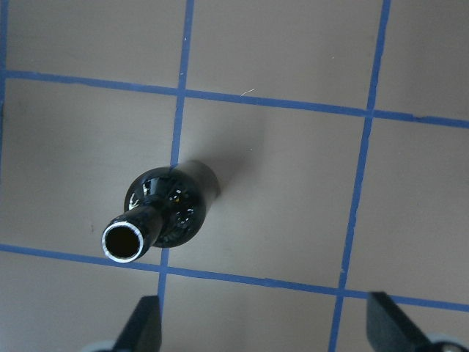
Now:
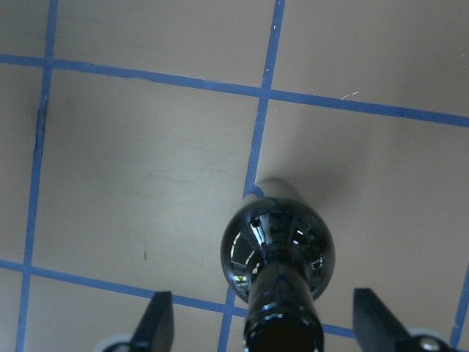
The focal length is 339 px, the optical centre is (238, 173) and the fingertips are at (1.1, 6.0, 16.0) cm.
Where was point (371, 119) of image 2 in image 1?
[266, 110]
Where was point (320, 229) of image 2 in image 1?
[194, 189]
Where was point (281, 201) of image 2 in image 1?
[172, 171]
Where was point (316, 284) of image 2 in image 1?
[188, 225]
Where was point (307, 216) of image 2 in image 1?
[186, 182]
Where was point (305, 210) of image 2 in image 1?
[186, 177]
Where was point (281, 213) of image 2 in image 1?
[168, 178]
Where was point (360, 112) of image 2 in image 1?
[257, 105]
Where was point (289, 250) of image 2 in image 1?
[165, 201]
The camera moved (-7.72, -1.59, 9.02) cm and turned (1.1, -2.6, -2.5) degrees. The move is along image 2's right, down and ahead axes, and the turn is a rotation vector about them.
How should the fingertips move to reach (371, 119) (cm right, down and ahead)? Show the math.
In image 1: (266, 110)
Lens distortion: small
Without the rotation = (266, 110) rotated by (-1.1, 2.6, 2.5) degrees = (284, 118)
Parallax in x = 284 - 371 = -87 px
Pixels from centre = 284 - 238 = 46 px
Depth = (focal length * move right - pixels from centre * move ahead) / parallax = (339 * (-7.72) - 46 * 9.02) / (-87) = (-2617.08 - 414.92) / (-87) = -3032 / (-87) = 34.9 cm
Right of the camera = (x - centre x) * depth / focal length = (371 - 238) * 34.9 / 339 = 13.7 cm
Down from the camera = (y - centre y) * depth / focal length = (119 - 173) * 34.9 / 339 = -5.6 cm
From the fingertips = (right, down, depth) - fingertips = (13.7, -5.6, 34.9) - (1.1, 6.0, 16.0) = (12.6, -11.6, 18.9) cm
Between the fingers? no
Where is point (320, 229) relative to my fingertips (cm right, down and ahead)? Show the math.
In image 1: (194, 189)
Lens distortion: small
Without the rotation = (194, 189) rotated by (-1.1, 2.6, 2.5) degrees = (209, 194)
Parallax in x = 209 - 320 = -111 px
Pixels from centre = 209 - 238 = -29 px
Depth = (focal length * move right - pixels from centre * move ahead) / parallax = (339 * (-7.72) - (-29) * 9.02) / (-111) = (-2617.08 - (-261.58)) / (-111) = -2355.5 / (-111) = 21.2 cm
Right of the camera = (x - centre x) * depth / focal length = (320 - 238) * 21.2 / 339 = 5.1 cm
Down from the camera = (y - centre y) * depth / focal length = (229 - 173) * 21.2 / 339 = 3.5 cm
From the fingertips = (right, down, depth) - fingertips = (5.1, 3.5, 21.2) - (1.1, 6.0, 16.0) = (4.0, -2.5, 5.2) cm
Between the fingers? no
